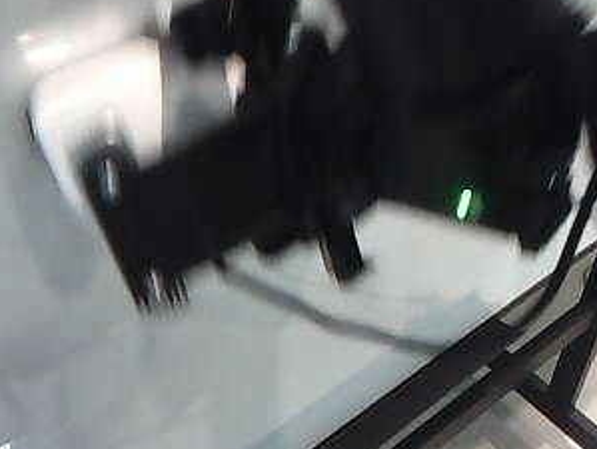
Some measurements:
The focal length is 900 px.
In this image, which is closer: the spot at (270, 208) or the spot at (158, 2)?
the spot at (270, 208)

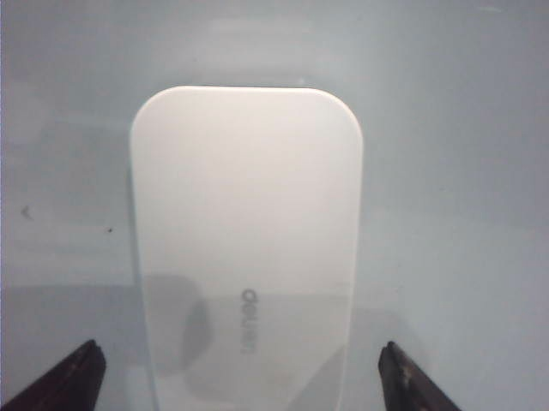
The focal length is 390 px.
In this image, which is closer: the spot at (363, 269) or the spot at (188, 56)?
the spot at (188, 56)

